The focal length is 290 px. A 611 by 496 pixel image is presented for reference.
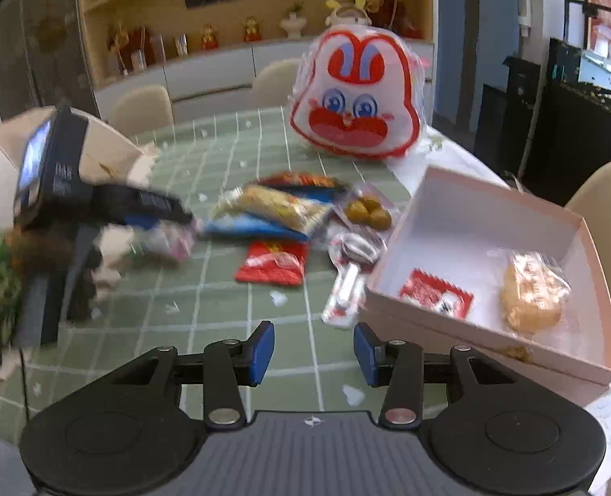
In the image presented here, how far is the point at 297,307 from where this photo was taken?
0.25 metres

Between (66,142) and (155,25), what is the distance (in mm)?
1604

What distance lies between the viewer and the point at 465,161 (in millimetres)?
435

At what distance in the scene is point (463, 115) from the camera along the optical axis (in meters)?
2.61

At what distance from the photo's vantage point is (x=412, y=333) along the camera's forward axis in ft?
0.57

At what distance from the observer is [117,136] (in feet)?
1.62

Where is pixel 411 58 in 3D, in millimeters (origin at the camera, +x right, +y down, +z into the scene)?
(149, -272, 344)

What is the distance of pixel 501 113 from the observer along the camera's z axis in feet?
5.49

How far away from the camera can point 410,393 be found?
0.06 metres

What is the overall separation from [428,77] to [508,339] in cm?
148.1

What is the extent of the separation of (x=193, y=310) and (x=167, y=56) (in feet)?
5.19

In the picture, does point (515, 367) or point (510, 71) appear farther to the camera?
point (510, 71)

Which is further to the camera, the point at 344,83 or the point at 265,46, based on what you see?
the point at 265,46

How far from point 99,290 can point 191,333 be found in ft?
0.47

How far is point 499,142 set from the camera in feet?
5.83

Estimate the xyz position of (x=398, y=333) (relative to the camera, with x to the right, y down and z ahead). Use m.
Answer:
(0.059, 0.054, 0.179)

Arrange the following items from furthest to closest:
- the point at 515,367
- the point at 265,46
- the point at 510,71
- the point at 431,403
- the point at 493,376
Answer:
1. the point at 510,71
2. the point at 265,46
3. the point at 431,403
4. the point at 515,367
5. the point at 493,376

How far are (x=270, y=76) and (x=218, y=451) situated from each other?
1.08 m

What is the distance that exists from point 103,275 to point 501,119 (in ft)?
7.81

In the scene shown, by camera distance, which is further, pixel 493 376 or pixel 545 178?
pixel 545 178

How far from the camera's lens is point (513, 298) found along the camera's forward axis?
20.6cm

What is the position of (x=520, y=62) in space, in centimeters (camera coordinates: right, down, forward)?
(154.2, -136.9, 142.1)

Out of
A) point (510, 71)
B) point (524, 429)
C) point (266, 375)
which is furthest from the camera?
point (510, 71)
